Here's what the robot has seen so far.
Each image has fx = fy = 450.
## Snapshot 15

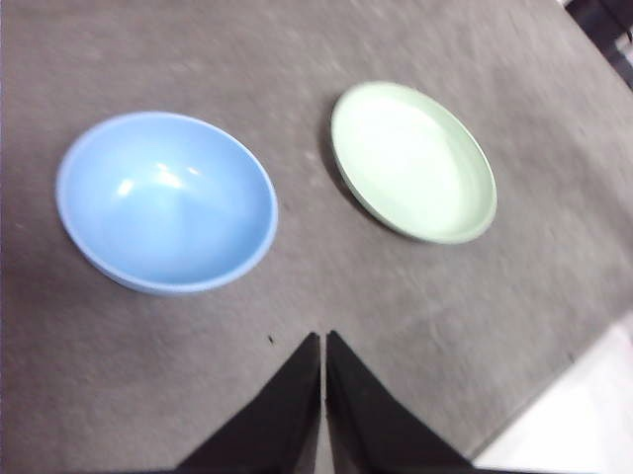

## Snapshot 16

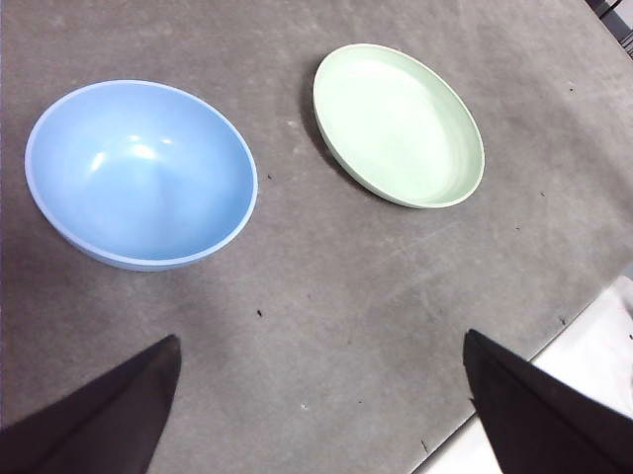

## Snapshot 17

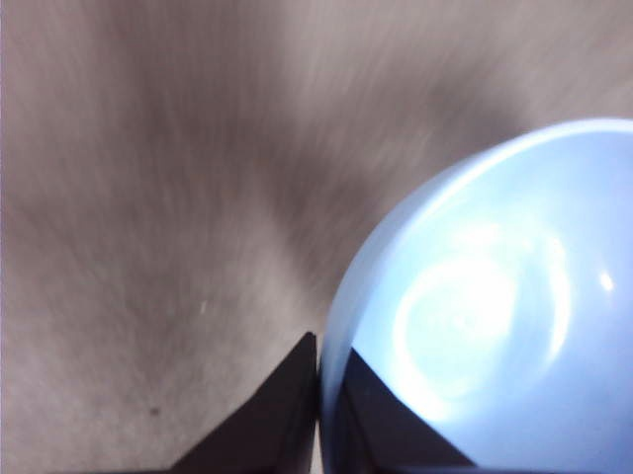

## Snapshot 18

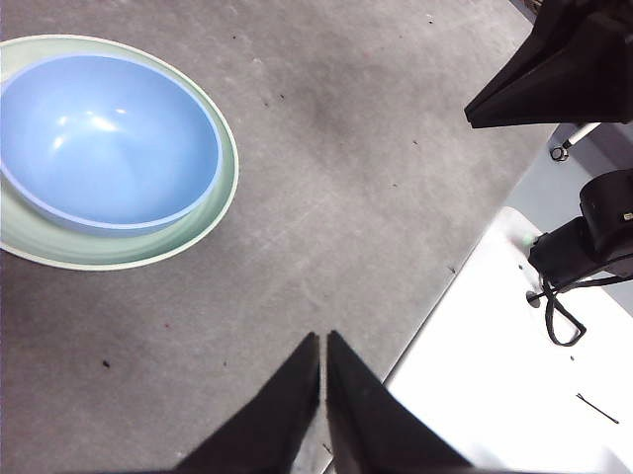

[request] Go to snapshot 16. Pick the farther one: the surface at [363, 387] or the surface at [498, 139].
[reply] The surface at [498, 139]
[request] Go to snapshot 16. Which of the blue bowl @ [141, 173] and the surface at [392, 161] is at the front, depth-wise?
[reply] The blue bowl @ [141, 173]
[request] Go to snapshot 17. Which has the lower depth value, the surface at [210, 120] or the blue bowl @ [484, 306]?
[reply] The blue bowl @ [484, 306]
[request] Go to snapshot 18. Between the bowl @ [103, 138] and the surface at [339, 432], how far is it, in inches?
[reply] 12.7 inches
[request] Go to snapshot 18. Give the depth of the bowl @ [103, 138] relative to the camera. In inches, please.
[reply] 13.5 inches
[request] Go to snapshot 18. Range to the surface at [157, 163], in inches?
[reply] 13.9 inches
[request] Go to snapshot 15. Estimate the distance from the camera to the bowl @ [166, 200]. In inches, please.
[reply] 13.4 inches
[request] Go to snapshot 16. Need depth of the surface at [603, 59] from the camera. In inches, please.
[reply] 31.9 inches
